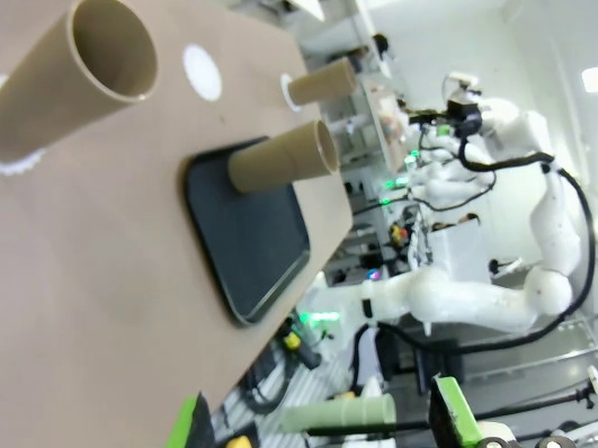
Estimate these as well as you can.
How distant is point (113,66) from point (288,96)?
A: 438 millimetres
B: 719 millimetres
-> B
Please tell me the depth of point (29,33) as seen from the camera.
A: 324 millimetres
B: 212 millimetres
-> A
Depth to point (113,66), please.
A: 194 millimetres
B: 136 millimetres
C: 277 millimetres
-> C
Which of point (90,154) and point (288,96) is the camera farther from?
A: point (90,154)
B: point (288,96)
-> B
